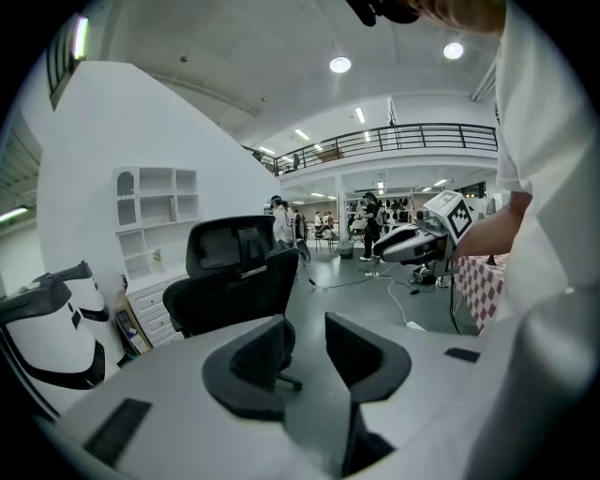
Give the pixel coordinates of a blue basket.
I can't tell, because I don't see any blue basket.
